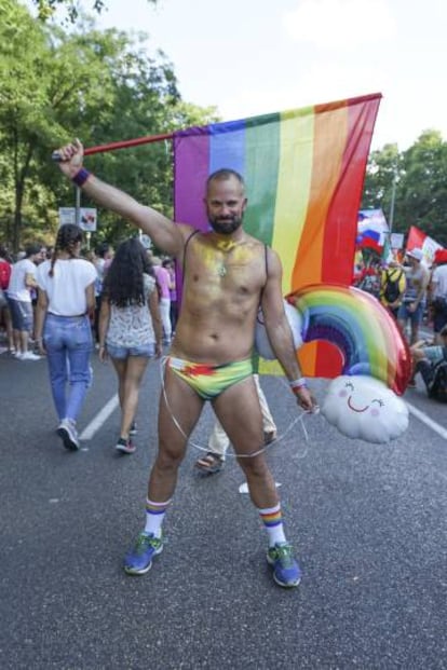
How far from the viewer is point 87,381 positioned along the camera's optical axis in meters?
5.01

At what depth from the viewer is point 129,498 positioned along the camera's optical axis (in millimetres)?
3812

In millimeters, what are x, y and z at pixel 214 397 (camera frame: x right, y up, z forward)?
(-46, -314, 2869)

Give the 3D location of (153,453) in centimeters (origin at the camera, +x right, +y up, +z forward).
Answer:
(-58, -99, 475)

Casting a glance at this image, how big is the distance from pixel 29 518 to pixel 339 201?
2.69m

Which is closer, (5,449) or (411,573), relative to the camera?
(411,573)

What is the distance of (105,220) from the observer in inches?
1117

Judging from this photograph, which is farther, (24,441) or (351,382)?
(24,441)

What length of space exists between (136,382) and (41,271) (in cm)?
124

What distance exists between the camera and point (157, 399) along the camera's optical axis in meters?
6.74

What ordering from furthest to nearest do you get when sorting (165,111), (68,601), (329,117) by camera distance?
(165,111), (329,117), (68,601)

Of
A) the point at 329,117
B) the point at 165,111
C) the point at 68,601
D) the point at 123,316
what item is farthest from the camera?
the point at 165,111

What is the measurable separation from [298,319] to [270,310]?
279mm

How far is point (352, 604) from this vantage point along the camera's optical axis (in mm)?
2699

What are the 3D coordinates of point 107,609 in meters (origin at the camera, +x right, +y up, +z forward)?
(-0.53, -1.26, 2.63)

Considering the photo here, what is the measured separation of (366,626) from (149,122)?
21455mm

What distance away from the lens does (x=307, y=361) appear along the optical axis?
3.60 meters

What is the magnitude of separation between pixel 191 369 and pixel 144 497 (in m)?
1.40

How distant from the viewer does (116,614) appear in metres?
2.59

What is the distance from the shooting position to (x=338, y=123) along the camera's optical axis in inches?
128

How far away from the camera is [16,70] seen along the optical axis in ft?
46.0

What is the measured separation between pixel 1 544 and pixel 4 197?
87.1 ft
